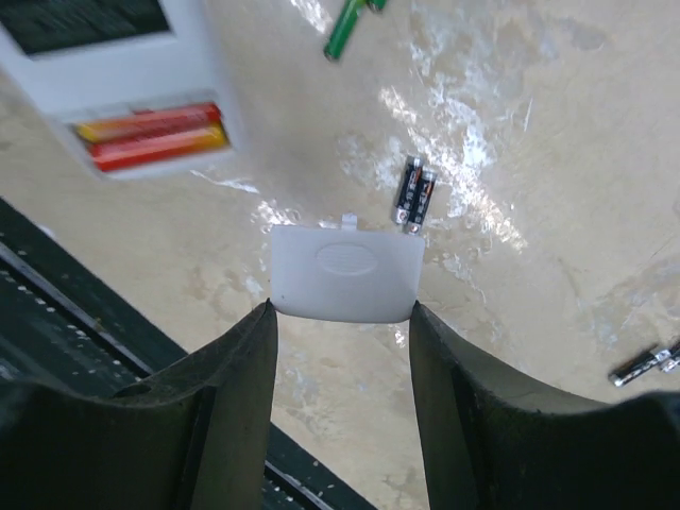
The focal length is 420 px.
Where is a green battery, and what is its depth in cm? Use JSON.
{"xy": [343, 34], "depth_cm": 23.7}
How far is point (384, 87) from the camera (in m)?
0.251
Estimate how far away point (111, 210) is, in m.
0.274
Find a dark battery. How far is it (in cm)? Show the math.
Position in the image: (414, 162)
Opposite edges: (399, 224), (416, 156)
Size in the image = √((416 - 399)² + (224 - 156)²) = 70 px
Real size ≈ 4.3 cm
Depth = focal length × real size / size in the image = 420 × 4.3 / 70 = 25.8 cm
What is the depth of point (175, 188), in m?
0.269
